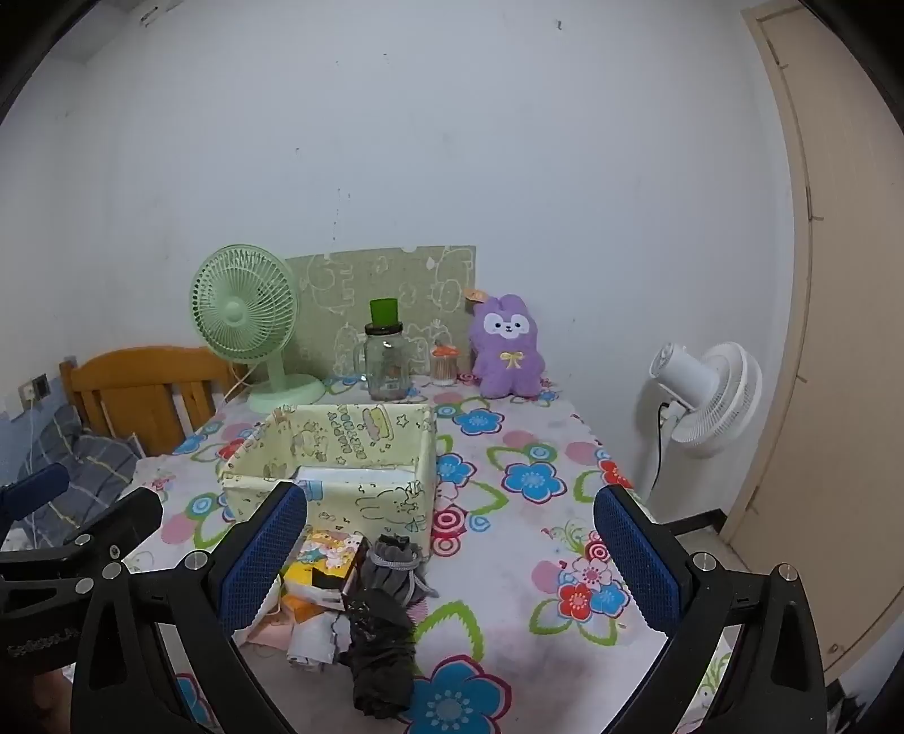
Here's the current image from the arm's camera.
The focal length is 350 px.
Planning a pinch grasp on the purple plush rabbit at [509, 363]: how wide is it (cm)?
Around 11.7 cm across.
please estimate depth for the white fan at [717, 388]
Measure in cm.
It's roughly 60.0 cm from the lens.
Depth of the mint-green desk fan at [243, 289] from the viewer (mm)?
I'd estimate 485 mm.
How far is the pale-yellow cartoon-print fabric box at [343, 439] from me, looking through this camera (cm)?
Its depth is about 40.9 cm.
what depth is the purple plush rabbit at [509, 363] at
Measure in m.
About 0.636 m.
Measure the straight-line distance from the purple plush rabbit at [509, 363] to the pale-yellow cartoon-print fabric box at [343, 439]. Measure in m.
Straight line: 0.348 m.
